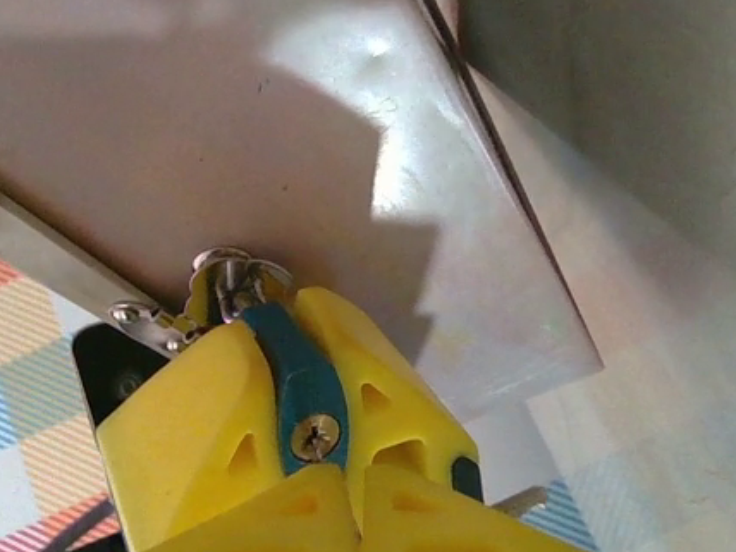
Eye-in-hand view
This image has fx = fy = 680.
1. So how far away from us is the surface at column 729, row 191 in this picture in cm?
15.6
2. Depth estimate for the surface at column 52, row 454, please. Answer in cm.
72.7
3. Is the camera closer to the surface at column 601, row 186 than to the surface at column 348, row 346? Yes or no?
no
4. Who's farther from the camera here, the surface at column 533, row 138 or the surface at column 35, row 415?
surface at column 35, row 415
